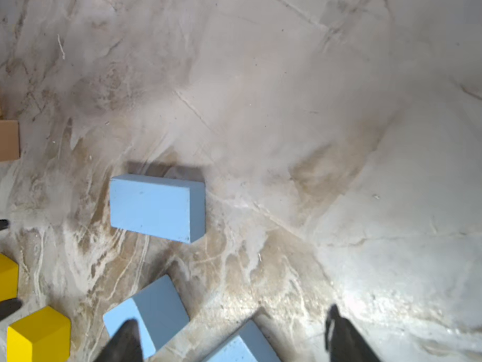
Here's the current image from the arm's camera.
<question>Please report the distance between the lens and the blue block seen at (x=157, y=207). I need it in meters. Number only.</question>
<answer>0.197</answer>
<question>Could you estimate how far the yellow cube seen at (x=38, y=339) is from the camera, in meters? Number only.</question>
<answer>0.244</answer>
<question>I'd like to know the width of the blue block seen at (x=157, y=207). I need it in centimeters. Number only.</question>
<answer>3.1</answer>
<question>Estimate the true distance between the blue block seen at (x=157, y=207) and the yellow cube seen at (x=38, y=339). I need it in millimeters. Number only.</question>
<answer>140</answer>
